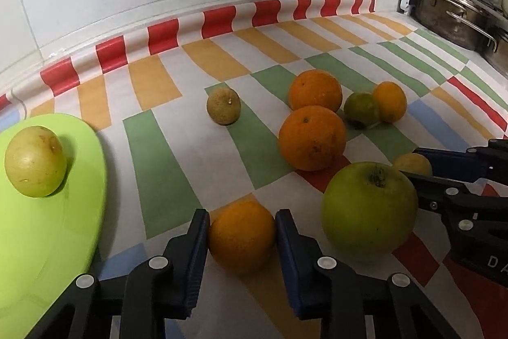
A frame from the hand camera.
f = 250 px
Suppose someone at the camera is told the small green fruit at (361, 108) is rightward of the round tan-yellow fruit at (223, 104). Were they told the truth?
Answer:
Yes.
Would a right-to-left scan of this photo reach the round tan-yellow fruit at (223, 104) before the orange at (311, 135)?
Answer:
No.
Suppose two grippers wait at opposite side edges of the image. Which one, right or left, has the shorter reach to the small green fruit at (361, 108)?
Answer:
Right.
